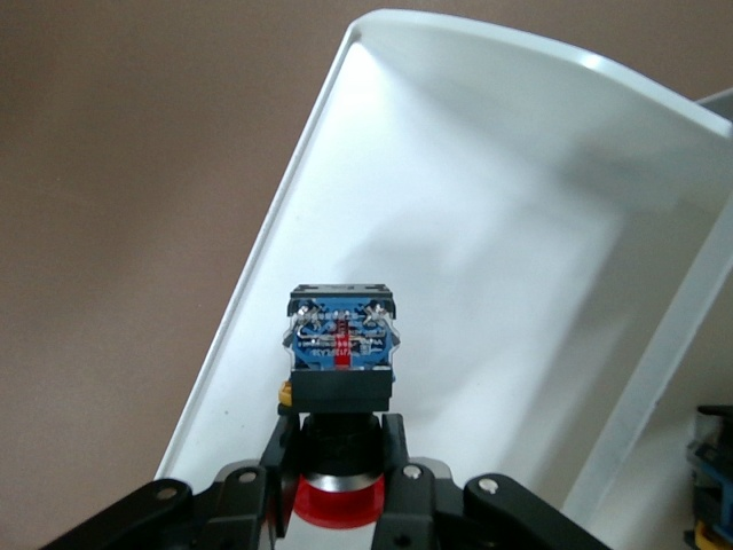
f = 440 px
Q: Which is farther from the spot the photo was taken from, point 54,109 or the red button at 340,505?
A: Point 54,109, I'd say.
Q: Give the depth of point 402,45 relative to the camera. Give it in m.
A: It's about 0.176 m away.
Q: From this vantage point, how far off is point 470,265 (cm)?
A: Point 470,265 sits about 22.6 cm away.
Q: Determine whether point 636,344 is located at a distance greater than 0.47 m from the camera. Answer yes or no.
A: No.
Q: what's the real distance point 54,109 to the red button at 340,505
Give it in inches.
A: About 13.6 in.
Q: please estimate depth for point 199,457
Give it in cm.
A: Roughly 21.2 cm.
